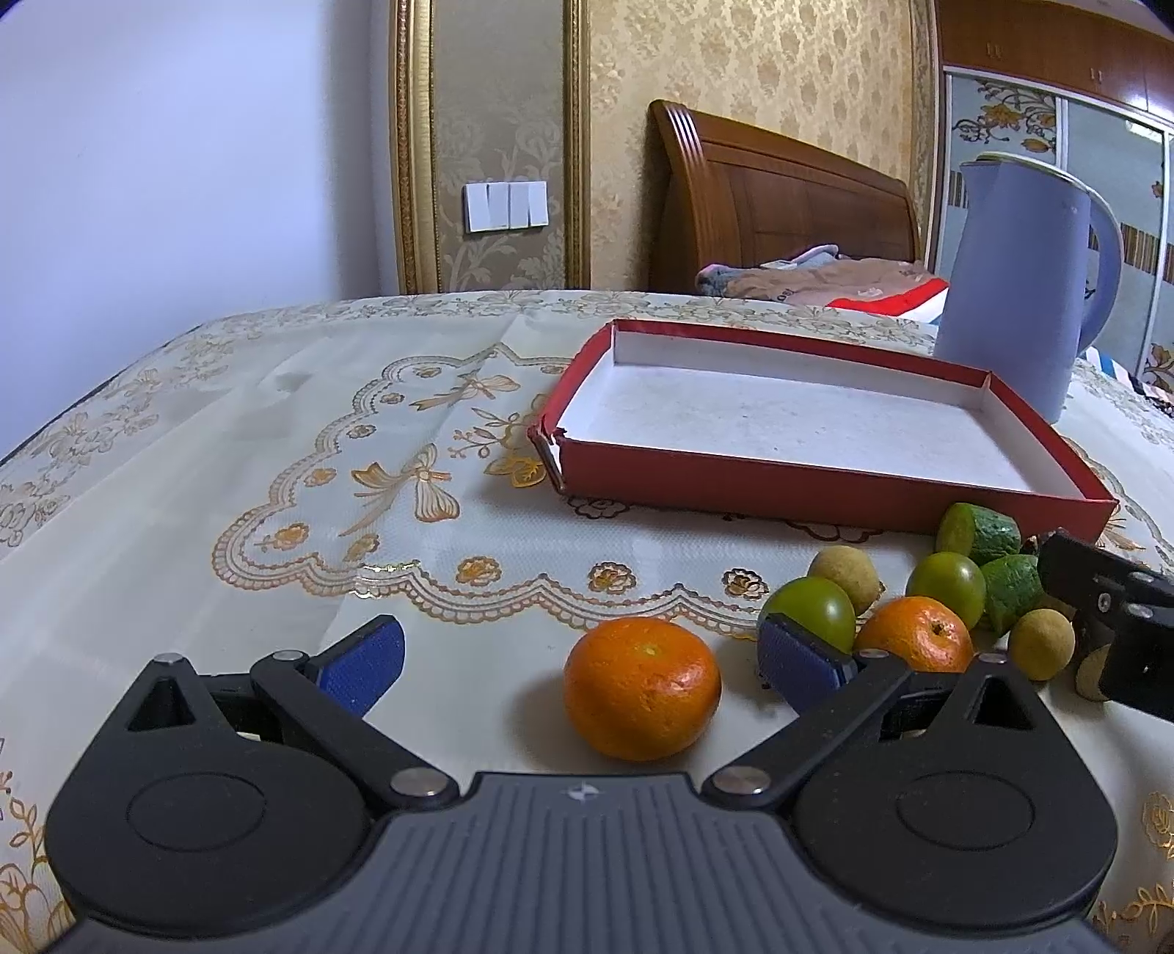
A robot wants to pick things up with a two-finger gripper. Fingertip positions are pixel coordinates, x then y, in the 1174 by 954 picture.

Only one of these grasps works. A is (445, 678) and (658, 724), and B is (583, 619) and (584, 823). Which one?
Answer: B

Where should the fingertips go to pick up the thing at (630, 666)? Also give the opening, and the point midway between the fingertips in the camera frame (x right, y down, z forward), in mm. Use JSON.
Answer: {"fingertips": [[531, 691], [750, 721]], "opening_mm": 67, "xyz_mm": [17, 65, 153]}

